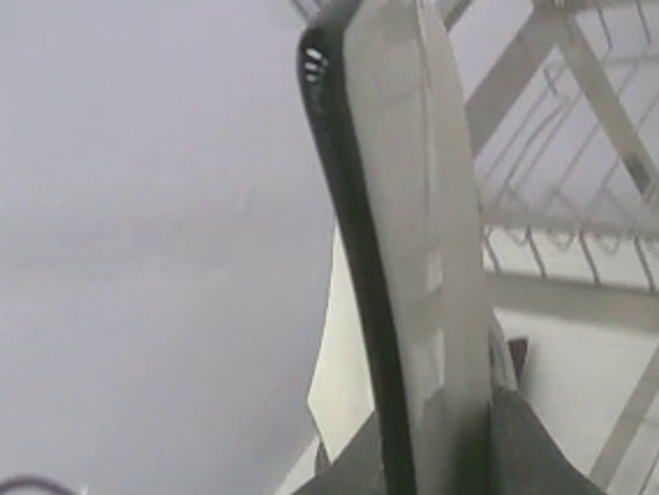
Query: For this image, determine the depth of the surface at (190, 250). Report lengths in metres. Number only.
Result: 0.955
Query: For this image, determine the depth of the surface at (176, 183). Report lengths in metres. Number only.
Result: 0.938
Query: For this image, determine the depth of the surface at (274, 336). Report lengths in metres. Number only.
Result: 1.022
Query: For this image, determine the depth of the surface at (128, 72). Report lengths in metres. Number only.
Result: 0.897
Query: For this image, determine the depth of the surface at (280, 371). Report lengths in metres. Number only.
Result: 1.033
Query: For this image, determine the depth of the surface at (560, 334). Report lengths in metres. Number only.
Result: 0.904
